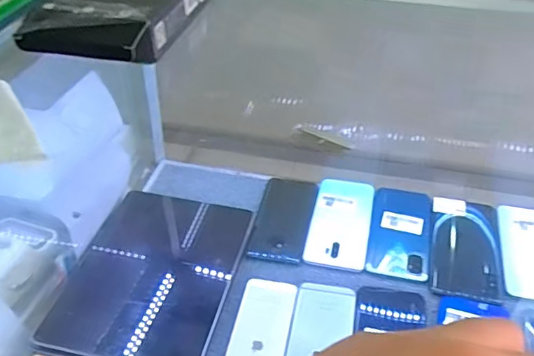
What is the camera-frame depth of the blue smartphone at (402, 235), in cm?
66.3
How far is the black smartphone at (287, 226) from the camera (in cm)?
68.0
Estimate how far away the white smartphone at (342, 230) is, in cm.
67.8
